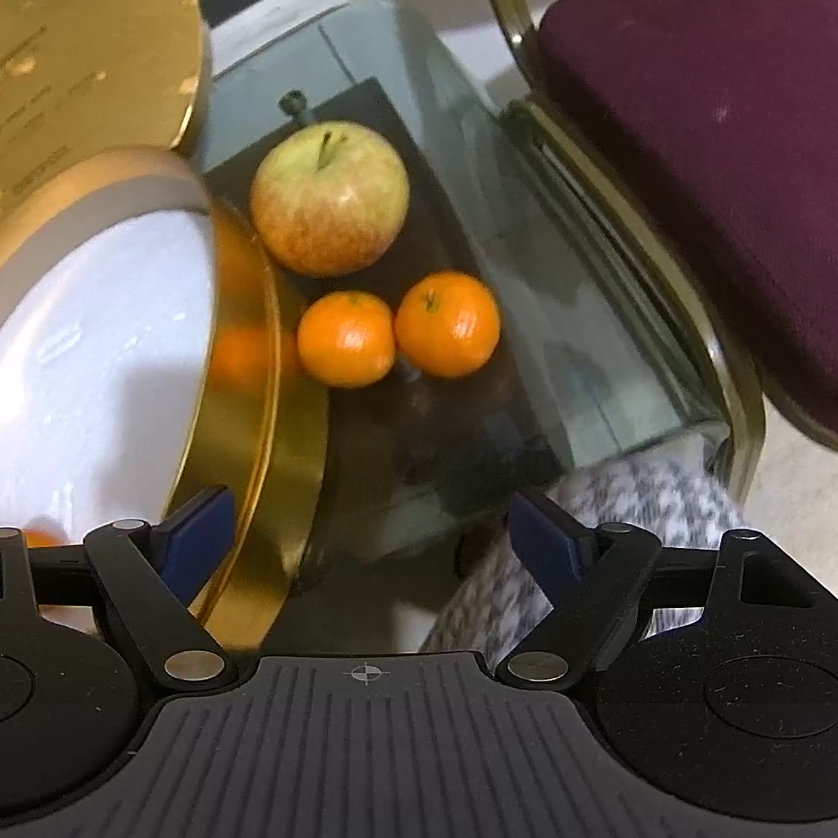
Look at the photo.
1. Find the true width of the apple at <331, 188>. Measure in mm. Reply in plain English.
Just about 77 mm.
2. Between the apple at <331, 188> and the big round gold lid at <63, 47>, what's closest to the camera? Reply in plain English.
The closer one is the apple.
3. So how far is the big round gold lid at <63, 47> from the apple at <331, 188>? Measure in mm. Reply in plain English.
Straight line: 333 mm.
